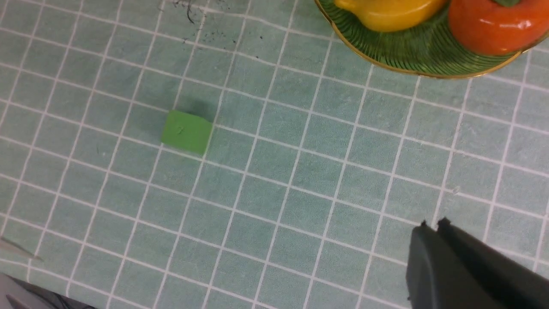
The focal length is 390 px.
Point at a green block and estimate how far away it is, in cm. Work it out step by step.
Location: (187, 131)
Edge pixels: (164, 126), (209, 139)
Size in the image = sqrt((209 - 164)**2 + (139 - 126)**2) = 47 px
True size ~ 4.7 cm
Distance = focal length * true size / size in the image = 390 * 4.7 / 47 = 39.0 cm
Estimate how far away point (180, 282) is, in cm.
39.8
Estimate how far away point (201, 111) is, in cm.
41.9
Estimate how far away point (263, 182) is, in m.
0.401
